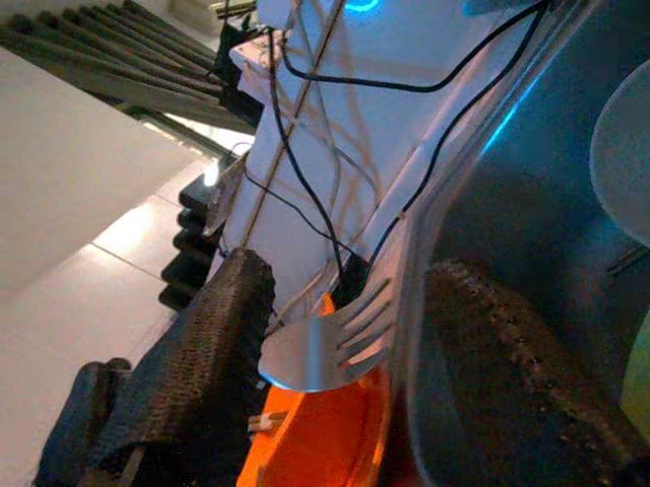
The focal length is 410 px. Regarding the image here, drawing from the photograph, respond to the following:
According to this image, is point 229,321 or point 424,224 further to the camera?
point 424,224

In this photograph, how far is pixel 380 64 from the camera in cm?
48.0

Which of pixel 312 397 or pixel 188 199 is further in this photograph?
pixel 188 199

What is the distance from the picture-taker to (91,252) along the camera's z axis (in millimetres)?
1045

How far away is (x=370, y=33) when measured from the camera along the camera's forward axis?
46.3 cm

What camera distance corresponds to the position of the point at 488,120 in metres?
0.42

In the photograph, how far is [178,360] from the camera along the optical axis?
0.06m

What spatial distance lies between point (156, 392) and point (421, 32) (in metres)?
0.48

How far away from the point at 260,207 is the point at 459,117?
12.77 inches

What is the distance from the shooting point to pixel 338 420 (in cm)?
23.4

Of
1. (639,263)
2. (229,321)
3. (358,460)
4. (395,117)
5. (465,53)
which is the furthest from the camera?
(395,117)

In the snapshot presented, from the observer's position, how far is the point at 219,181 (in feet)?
1.90

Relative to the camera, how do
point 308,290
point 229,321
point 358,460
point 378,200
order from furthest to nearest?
1. point 308,290
2. point 378,200
3. point 358,460
4. point 229,321

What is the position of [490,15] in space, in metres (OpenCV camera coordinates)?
(0.172, -0.233, 0.416)

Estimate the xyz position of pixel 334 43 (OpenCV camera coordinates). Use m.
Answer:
(0.012, -0.236, 0.481)

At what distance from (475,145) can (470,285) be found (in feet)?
1.26

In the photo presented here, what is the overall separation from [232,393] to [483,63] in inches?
18.74

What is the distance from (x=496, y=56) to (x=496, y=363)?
453mm

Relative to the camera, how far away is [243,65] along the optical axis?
1.716 feet

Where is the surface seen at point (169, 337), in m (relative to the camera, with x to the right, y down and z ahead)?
(-0.026, 0.017, 0.068)

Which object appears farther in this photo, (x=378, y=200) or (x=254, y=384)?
(x=378, y=200)

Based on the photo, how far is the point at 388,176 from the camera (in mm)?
564

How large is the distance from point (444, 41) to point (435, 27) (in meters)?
0.02
